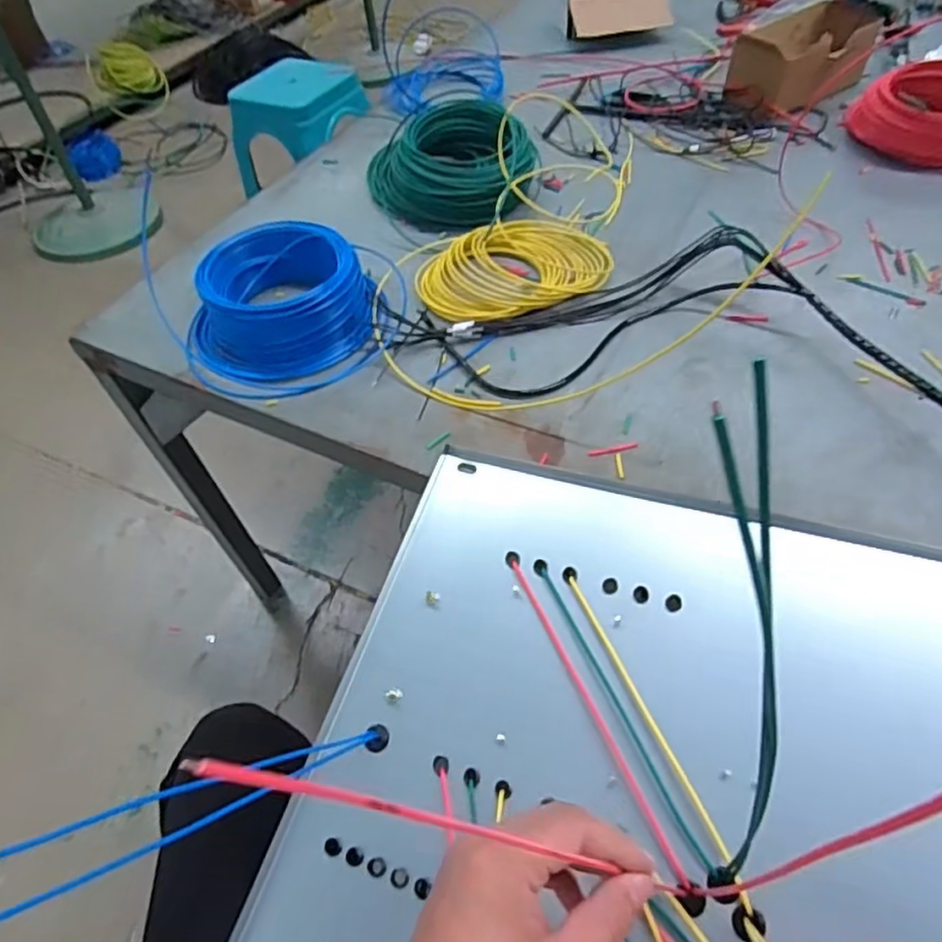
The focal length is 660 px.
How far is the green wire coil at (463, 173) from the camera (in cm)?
90.1
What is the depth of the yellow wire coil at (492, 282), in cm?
78.6
